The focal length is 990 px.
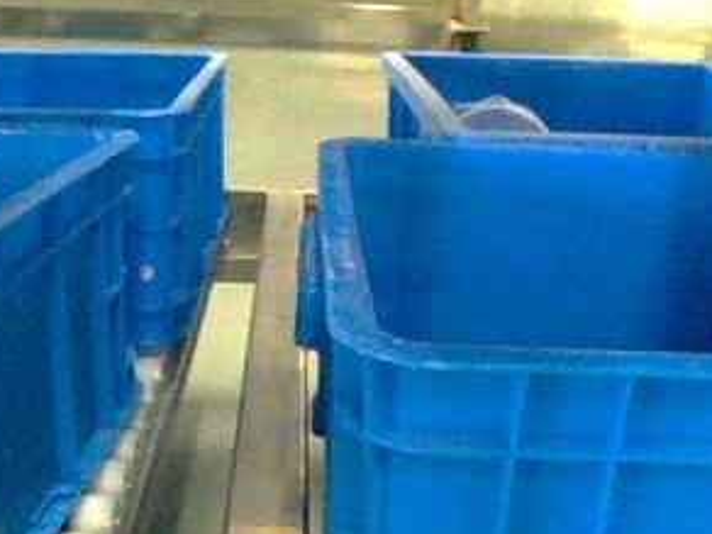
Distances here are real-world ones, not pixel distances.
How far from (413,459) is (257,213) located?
0.77m

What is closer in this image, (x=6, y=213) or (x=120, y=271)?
(x=6, y=213)

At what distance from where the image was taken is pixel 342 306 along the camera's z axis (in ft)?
0.95

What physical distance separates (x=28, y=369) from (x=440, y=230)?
255mm

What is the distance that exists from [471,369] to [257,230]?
2.548 ft

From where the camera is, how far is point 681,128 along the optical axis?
103.1 cm

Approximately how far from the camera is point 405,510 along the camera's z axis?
27.5 centimetres

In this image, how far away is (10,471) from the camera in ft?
1.35

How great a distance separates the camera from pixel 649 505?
0.28 m

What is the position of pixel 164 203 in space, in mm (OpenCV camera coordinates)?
(-124, -40, 632)

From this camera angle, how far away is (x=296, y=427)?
635mm

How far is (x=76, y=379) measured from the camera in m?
0.48

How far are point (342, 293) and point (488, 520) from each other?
80 mm

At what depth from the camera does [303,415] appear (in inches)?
25.17

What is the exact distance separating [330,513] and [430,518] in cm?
4.1

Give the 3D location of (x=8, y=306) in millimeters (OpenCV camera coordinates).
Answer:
(-141, 16, 392)

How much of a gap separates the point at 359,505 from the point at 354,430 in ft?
0.09

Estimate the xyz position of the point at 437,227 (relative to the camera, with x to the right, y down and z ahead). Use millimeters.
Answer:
(46, -22, 576)

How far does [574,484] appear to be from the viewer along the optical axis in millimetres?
272
